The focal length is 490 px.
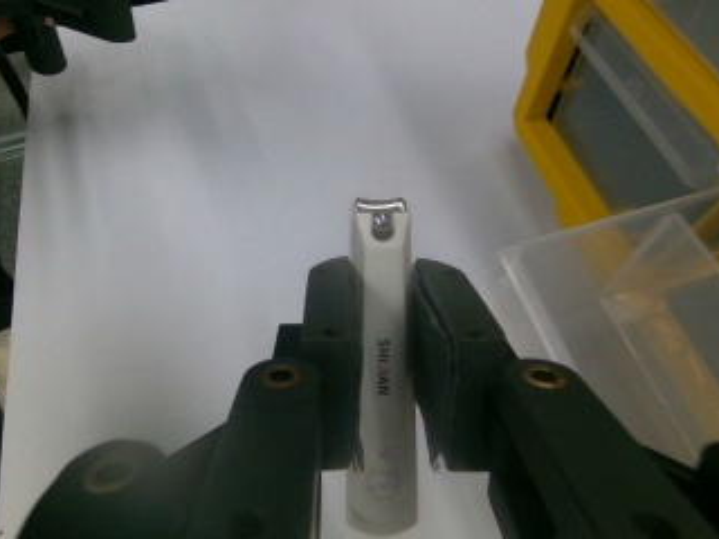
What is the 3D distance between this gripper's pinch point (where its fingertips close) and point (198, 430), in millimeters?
174

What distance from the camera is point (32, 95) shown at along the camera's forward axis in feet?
1.197

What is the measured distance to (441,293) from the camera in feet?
0.285

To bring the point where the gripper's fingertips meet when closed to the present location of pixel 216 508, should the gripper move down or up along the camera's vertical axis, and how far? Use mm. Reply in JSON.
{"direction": "down", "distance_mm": 17}

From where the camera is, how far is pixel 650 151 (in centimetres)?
24.2

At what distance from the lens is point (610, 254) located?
0.690ft

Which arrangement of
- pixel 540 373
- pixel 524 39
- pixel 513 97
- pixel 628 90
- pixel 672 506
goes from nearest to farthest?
pixel 672 506 → pixel 540 373 → pixel 628 90 → pixel 513 97 → pixel 524 39

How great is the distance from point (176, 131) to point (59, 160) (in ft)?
0.272

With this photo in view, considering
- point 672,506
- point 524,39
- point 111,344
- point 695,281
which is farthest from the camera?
point 524,39

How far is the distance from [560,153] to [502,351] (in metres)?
0.263

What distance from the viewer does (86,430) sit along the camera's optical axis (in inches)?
9.59

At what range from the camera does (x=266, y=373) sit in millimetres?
70

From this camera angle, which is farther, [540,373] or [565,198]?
[565,198]

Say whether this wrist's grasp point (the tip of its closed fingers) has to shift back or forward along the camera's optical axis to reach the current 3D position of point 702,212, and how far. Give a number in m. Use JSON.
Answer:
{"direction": "forward", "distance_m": 0.086}

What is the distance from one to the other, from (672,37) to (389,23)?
0.248 metres

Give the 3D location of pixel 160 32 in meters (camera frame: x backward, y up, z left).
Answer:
(-0.402, 0.200, 0.168)

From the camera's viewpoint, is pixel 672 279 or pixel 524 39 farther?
pixel 524 39

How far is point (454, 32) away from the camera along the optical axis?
40.0 cm

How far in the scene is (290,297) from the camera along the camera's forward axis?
0.925 feet

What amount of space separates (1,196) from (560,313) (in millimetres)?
1361

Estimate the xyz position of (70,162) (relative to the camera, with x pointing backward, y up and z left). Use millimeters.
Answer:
(-331, 75, 202)

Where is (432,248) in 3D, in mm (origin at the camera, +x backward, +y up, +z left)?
(-299, 13, -44)

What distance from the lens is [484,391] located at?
75mm

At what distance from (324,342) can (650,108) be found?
21.6 cm

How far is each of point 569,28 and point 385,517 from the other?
26.4 cm

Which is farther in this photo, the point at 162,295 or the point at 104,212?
the point at 104,212

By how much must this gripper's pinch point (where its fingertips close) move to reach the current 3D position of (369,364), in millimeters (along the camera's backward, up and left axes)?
(21, -11, 2)
